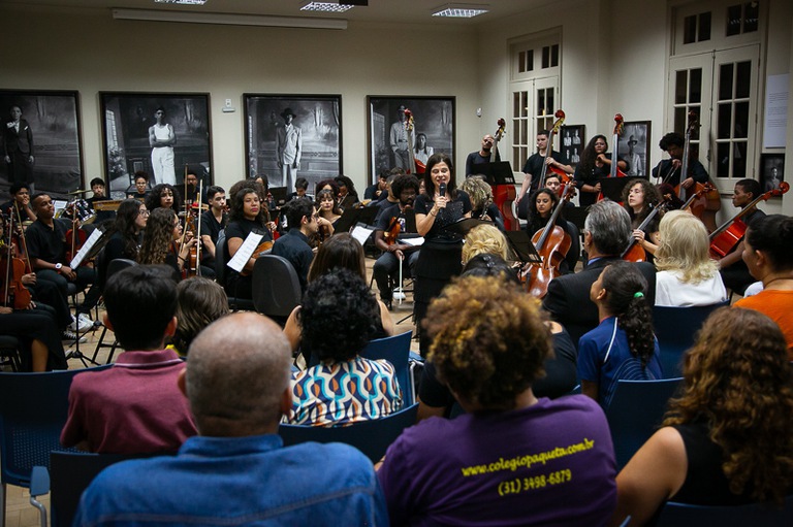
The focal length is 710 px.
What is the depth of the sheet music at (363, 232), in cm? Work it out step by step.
Opposite edges: (373, 226), (360, 244)
True size ~ 16.7 cm
Size in pixels = sqrt((373 - 360)**2 + (244 - 226)**2) = 22 px
Distance = focal length * true size / size in pixels = 710 * 16.7 / 22 = 539.0 cm
